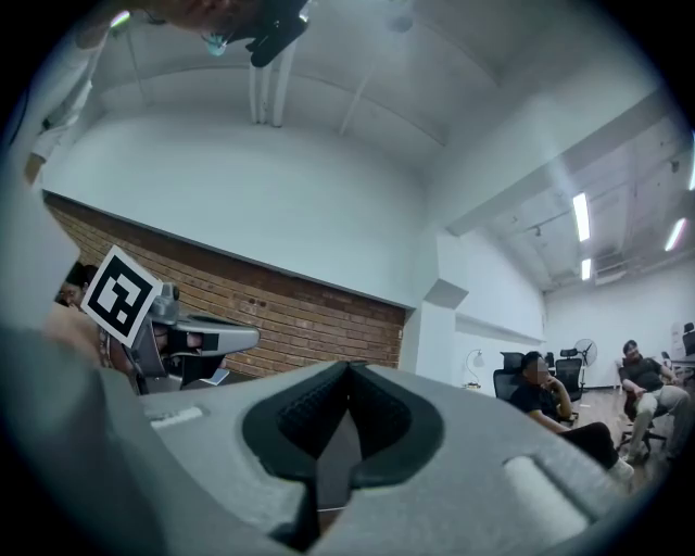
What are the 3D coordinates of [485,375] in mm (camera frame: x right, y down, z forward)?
(1593, 1136, 1412)

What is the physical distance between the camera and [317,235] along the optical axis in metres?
1.077

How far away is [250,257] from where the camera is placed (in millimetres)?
875

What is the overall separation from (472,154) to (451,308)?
1437mm

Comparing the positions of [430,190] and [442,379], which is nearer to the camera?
[442,379]

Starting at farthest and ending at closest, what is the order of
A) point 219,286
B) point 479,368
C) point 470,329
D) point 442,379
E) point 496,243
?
point 496,243
point 470,329
point 479,368
point 442,379
point 219,286

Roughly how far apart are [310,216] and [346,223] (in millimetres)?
277

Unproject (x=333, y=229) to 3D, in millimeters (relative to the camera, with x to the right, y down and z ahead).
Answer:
(-107, -342, 1136)

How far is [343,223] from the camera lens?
3.887 feet

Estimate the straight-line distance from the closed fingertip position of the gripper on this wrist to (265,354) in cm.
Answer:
101.7

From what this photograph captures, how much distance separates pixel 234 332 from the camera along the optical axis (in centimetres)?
14.5

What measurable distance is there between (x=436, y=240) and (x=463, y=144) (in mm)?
1139

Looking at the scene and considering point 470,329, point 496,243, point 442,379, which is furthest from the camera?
point 496,243

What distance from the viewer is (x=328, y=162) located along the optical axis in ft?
4.291

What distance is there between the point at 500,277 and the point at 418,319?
79.76 inches

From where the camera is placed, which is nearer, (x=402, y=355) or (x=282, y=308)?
(x=282, y=308)

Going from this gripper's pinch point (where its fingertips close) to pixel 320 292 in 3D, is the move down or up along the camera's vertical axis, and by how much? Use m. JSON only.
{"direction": "down", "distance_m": 0.051}

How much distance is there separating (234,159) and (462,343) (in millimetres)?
2821

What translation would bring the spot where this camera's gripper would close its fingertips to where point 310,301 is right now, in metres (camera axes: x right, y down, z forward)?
(-0.256, 0.106, 0.977)

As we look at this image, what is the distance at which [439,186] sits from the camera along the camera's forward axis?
1484mm

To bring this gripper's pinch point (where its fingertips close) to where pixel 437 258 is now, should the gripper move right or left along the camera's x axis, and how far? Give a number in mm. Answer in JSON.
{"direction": "right", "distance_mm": 680}

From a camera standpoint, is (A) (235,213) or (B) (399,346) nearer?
(A) (235,213)

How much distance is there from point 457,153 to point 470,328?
1970 millimetres

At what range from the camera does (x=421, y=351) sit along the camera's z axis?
1078mm

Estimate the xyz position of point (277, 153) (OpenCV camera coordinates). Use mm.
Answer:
(-609, -1057, 1136)

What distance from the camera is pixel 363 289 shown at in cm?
110.0

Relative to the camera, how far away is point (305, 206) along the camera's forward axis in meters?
1.101
